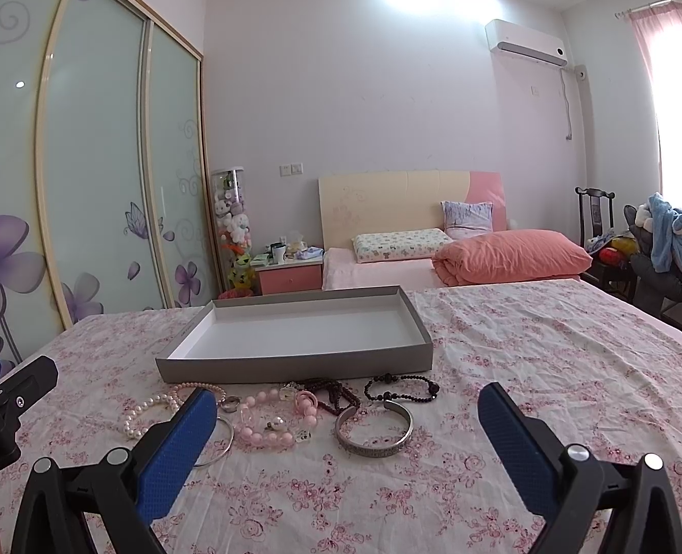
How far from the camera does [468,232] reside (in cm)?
215.7

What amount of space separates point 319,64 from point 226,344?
243.0 centimetres

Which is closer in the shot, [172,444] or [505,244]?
[172,444]

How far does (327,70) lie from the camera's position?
2.097 m

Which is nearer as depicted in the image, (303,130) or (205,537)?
(205,537)

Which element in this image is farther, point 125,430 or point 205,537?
point 125,430

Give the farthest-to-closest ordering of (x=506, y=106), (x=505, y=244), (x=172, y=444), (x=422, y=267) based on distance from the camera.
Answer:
(x=506, y=106) → (x=422, y=267) → (x=505, y=244) → (x=172, y=444)

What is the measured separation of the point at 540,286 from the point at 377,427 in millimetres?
491

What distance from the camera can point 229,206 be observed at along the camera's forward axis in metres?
2.152

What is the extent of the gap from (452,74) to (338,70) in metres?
0.934

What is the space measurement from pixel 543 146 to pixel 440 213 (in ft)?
4.210

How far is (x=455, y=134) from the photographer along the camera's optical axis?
2246mm

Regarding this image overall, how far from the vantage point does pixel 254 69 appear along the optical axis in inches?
81.39

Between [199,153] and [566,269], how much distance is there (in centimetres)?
251.0

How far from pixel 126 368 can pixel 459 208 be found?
2287mm

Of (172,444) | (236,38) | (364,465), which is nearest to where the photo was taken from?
(172,444)

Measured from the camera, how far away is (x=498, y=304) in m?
0.484

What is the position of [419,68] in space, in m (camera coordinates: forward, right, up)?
(2.095, 0.617, 1.703)

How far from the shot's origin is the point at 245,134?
2.216 m

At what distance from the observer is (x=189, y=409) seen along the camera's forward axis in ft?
0.284

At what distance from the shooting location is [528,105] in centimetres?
216.0

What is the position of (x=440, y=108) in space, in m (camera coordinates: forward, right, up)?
(2.189, 0.788, 1.369)

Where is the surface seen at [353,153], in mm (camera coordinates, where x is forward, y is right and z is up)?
(2284, 91, 943)
